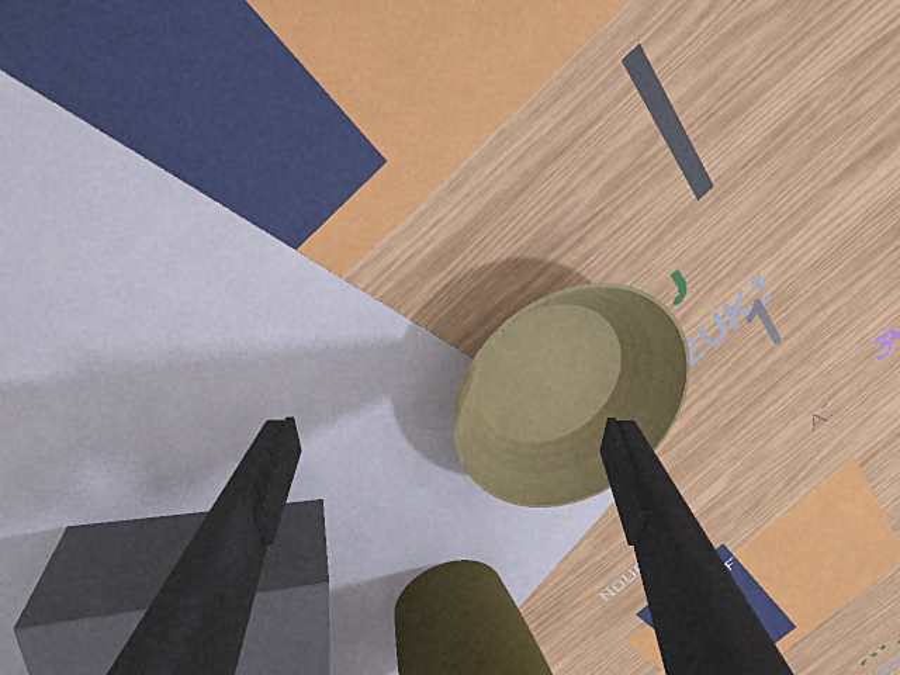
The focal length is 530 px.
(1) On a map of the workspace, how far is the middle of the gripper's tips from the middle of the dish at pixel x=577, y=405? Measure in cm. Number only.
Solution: 5.3
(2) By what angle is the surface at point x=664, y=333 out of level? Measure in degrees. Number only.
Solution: 59
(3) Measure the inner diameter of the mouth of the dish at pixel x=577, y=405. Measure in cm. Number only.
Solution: 8.8
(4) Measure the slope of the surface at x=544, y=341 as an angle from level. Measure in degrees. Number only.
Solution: 0
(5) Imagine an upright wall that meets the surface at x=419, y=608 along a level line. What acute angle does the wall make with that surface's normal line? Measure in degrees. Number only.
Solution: 84
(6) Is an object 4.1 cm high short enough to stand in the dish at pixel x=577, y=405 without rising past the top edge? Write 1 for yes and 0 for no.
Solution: 0
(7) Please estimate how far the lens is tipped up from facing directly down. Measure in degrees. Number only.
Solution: 29
